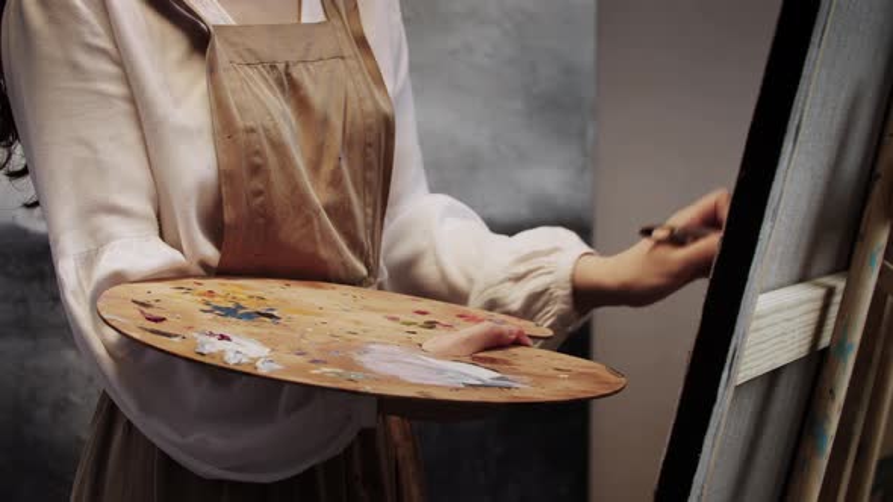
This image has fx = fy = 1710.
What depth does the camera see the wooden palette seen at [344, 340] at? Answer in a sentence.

The camera's distance to the wooden palette seen at [344, 340] comes out to 1.51 m.

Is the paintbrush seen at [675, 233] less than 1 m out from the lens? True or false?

false

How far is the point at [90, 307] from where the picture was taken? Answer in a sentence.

Judging by eye, the point at [90, 307] is 1.66 m from the camera.

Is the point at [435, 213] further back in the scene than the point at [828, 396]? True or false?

true

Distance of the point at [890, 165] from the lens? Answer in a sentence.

From the lens, the point at [890, 165] is about 1.41 m away.

